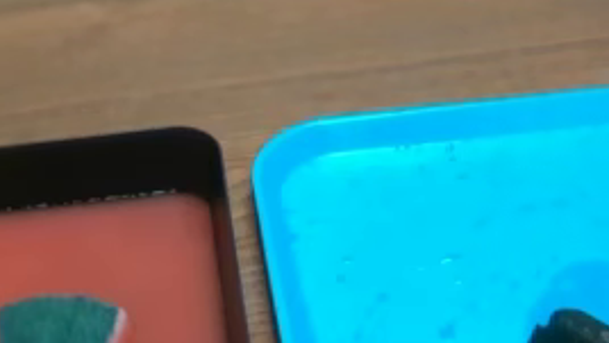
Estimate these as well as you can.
I want to know how far the spot at 523,73 is from the camera. Report lengths in centimetres. Return JSON.
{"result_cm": 47.9}

how far apart the spot at 110,51 and the spot at 126,71
Report lengths in centimetres. Return JSON.
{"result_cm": 3.4}

What depth would a depth sensor at the camera report for the spot at 126,71? Report lengths in centimetres. Return JSON.
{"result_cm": 49.7}

What's the camera's distance to the spot at 110,51? Report lengths in centimetres. Return JSON.
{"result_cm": 52.0}

More than 20 cm between the camera and the spot at 435,239? Return JSON.
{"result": true}

How far into the scene is the spot at 553,239, counting from the camera? Report lengths in centimetres. Return JSON.
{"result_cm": 35.5}

